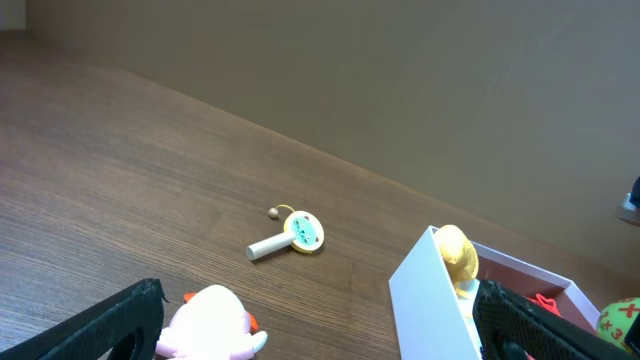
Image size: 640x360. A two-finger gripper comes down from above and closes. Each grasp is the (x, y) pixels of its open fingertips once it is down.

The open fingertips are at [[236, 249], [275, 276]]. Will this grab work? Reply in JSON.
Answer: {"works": false, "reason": "off_balance"}

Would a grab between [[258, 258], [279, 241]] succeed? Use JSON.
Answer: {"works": false, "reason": "too_narrow"}

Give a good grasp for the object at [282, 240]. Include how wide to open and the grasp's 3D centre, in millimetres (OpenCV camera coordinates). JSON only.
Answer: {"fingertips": [[280, 221], [323, 253]], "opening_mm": 64, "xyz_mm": [-23, 66, 377]}

